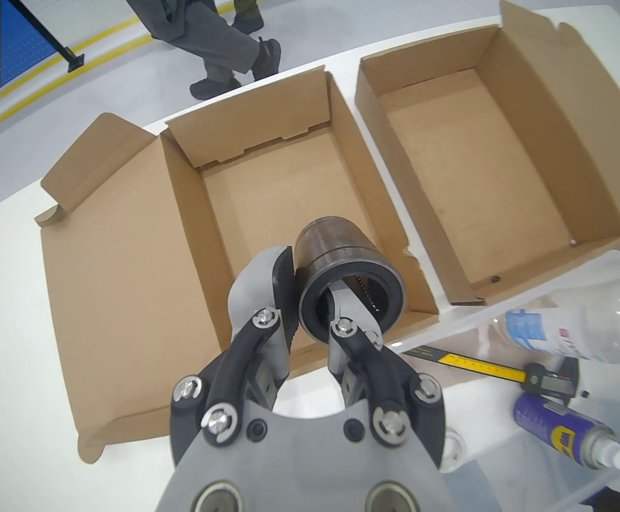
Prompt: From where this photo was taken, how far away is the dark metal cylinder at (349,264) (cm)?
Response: 11.6 cm

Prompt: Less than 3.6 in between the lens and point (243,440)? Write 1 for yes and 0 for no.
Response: 1

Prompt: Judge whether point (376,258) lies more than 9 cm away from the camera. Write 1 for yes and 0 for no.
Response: 1

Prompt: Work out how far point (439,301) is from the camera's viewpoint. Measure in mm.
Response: 287 mm

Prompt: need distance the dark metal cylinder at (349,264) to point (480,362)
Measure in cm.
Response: 26.7 cm

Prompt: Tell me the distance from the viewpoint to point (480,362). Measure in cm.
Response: 26.7 cm

